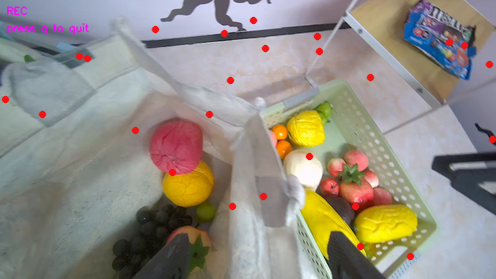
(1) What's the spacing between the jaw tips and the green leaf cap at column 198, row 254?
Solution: approx. 19.7 cm
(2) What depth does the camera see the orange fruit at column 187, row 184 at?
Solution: approx. 27.5 cm
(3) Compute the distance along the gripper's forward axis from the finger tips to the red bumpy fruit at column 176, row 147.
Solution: approx. 14.2 cm
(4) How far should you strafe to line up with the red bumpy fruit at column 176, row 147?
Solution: left: 9.6 cm
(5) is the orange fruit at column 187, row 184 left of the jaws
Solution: yes
